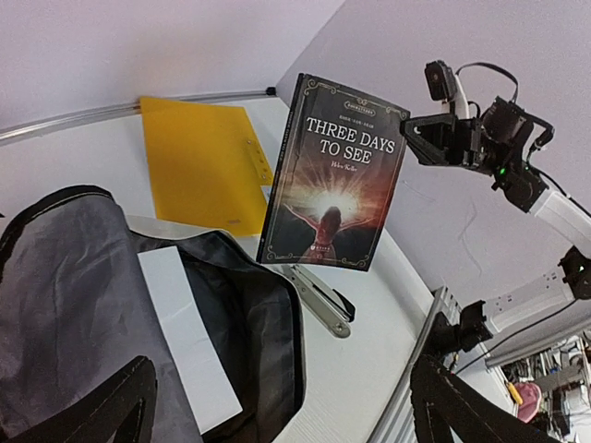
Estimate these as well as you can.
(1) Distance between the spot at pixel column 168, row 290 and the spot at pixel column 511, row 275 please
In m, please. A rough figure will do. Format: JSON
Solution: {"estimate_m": 0.79}
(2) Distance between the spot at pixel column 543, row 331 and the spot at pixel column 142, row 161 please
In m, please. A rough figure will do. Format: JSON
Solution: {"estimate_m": 1.04}
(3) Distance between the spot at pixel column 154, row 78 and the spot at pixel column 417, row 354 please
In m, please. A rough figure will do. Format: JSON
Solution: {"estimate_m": 0.79}
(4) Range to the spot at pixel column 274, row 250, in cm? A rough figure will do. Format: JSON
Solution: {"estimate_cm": 35}
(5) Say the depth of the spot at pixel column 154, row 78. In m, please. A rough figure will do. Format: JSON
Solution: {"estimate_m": 0.53}
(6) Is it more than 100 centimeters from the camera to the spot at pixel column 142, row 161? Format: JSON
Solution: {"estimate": false}
